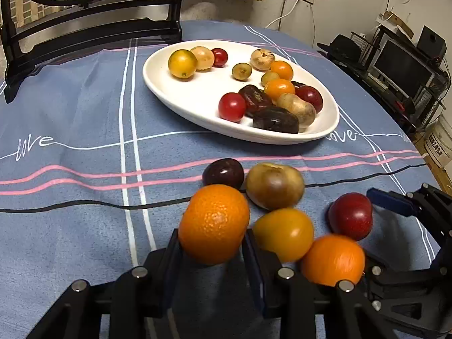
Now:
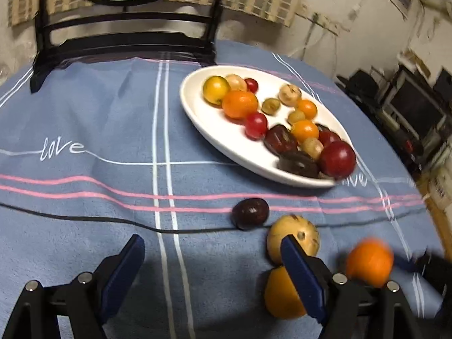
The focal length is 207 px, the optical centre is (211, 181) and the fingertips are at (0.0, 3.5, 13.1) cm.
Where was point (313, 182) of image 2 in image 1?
[292, 136]
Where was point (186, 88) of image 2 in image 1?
[150, 66]
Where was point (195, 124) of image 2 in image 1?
[160, 98]
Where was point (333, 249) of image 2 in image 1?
[325, 206]
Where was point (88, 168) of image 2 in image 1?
[57, 157]
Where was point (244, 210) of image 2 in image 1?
[214, 173]
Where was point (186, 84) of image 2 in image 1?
[150, 62]
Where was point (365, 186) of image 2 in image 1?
[355, 141]
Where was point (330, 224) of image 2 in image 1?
[318, 183]
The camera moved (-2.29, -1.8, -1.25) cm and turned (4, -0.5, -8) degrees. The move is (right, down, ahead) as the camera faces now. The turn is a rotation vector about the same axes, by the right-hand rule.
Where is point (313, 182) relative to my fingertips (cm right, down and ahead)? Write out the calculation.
Match in image 1: (292, 136)
Lens distortion: too large to triangulate
Depth ≈ 17.6 cm
Right of the camera ≈ 9.5 cm
Down from the camera ≈ 0.1 cm
From the fingertips = (right, down, depth) - fingertips = (9.5, 0.1, 17.6) - (0.0, 3.5, 13.1) = (9.5, -3.4, 4.5) cm
If I closed now, would that point be between the fingertips? no
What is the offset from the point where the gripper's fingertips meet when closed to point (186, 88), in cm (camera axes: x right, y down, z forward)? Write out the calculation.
Match in image 1: (150, 66)
Lens distortion: too large to triangulate
Depth ≈ 23.7 cm
Right of the camera ≈ -3.1 cm
Down from the camera ≈ -11.5 cm
From the fingertips = (right, down, depth) - fingertips = (-3.1, -11.5, 23.7) - (0.0, 3.5, 13.1) = (-3.1, -15.0, 10.6) cm
If I closed now, would that point be between the fingertips? no
